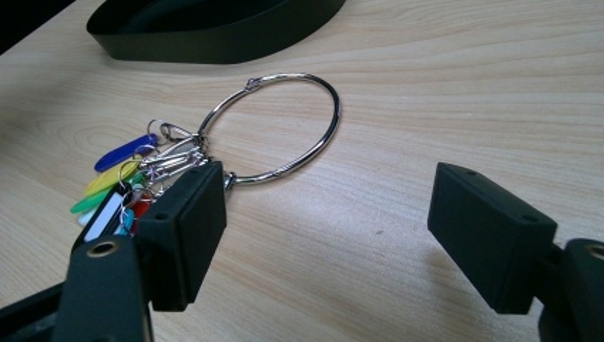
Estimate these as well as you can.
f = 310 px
**how far away is the point at [475, 133] from the camera in this shot
[a] 211 mm [b] 137 mm [c] 503 mm [d] 326 mm**
b

**What distance separates the point at [287, 315] from the camera?
[a] 116 mm [b] 63 mm**
a

**If you measured from the camera, would the point at [426, 260] or the point at [557, 260] be closer?
[a] the point at [557, 260] [b] the point at [426, 260]**
a

**If I'm looking through this camera, how far away is the point at [74, 26]?
[a] 438 mm [b] 886 mm**
a

**Would you say the point at [553, 271] sits under 140 mm away from the camera?
[a] No [b] Yes**
b

**Would you say the point at [299, 81] sits under 91 mm away from the camera?
[a] Yes [b] No**
b

**I want to know how far the point at [287, 315] is from the point at [299, 81].
[a] 565 mm [b] 354 mm [c] 139 mm [d] 222 mm**
c

**Give an estimate of the distance between the point at [553, 271] and the point at [475, 133].
[a] 183 mm [b] 89 mm [c] 375 mm**
b

